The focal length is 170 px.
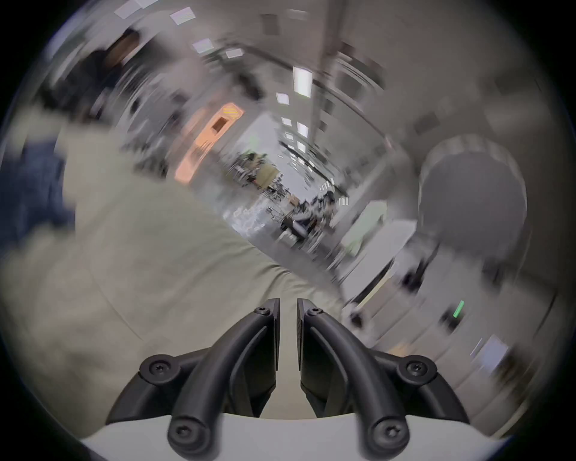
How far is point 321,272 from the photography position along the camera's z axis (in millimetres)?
3252

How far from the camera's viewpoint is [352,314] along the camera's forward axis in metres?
0.809

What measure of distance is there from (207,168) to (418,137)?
630.7 centimetres

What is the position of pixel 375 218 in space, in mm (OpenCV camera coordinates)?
(1996, -284, 3579)

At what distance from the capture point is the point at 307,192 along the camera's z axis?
7.214 m

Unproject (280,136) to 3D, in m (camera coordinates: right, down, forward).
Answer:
(-0.359, -4.369, 7.150)

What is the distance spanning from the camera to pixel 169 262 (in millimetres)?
423

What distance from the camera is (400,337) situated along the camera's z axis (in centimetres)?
59.2

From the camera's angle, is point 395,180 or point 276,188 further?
point 276,188

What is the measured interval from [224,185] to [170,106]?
2.779m

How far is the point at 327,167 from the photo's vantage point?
7149mm

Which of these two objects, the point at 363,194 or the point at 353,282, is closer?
the point at 353,282

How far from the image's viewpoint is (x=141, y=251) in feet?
1.184

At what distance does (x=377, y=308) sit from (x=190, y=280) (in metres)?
0.989

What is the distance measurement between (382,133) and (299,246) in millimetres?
4799

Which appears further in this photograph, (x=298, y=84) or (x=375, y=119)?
(x=375, y=119)

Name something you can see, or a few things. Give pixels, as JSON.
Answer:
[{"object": "shirt", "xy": [31, 193]}]

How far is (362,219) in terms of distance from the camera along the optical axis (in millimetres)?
4238
